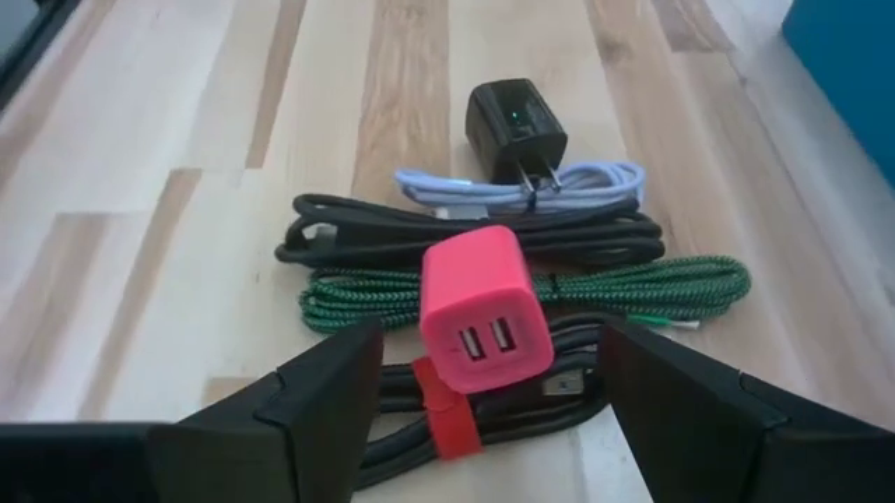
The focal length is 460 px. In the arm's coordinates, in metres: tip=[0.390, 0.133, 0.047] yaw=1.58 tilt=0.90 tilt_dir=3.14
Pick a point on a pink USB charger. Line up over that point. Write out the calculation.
Pink USB charger: pixel (485, 322)
Going straight down, the gripper lands at: (488, 356)
Error right in the picture ≈ -0.001 m
Error up in the picture ≈ 0.007 m
Picture right, in the arm's axes = (cos(yaw), sin(yaw)) = (cos(1.58), sin(1.58)) = (-0.009, 1.000)
Picture up, in the arm's axes = (-sin(yaw), cos(yaw)) = (-1.000, -0.009)
Move = error right × picture right + error up × picture up = -0.001 × (-0.009, 1.000) + 0.007 × (-1.000, -0.009) = (-0.007, -0.001) m
New position = tip + move = (0.390, 0.133) + (-0.007, -0.001) = (0.383, 0.132) m
Length of the move = √((-0.007)² + (-0.001)²) = 0.007 m
Already lined up (within 0.02 m)? 0.007 < 0.02, so yes
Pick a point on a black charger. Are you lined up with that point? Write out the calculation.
Black charger: pixel (516, 127)
Going straight down, the gripper lands at: (488, 356)
Error right in the picture ≈ 0.017 m
Error up in the picture ≈ 0.103 m
Picture right, in the arm's axes = (cos(yaw), sin(yaw)) = (cos(1.58), sin(1.58)) = (-0.009, 1.000)
Picture up, in the arm's axes = (-sin(yaw), cos(yaw)) = (-1.000, -0.009)
Move = error right × picture right + error up × picture up = 0.017 × (-0.009, 1.000) + 0.103 × (-1.000, -0.009) = (-0.103, 0.016) m
New position = tip + move = (0.390, 0.133) + (-0.103, 0.016) = (0.287, 0.149) m
Length of the move = √((-0.103)² + 0.016²) = 0.104 m
Lined up (within 0.02 m)? 0.104 ≥ 0.02, so no
